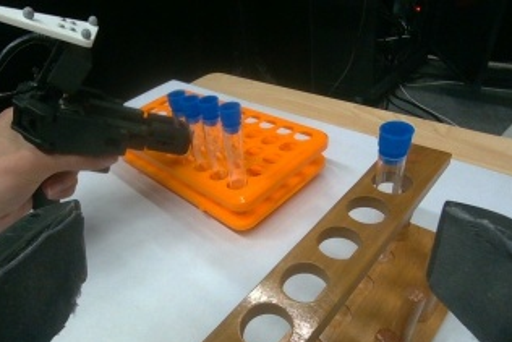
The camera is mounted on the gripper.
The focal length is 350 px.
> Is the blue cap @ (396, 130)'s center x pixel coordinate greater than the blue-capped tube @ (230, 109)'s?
Yes.
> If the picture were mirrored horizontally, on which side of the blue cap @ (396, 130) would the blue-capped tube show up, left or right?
Right.
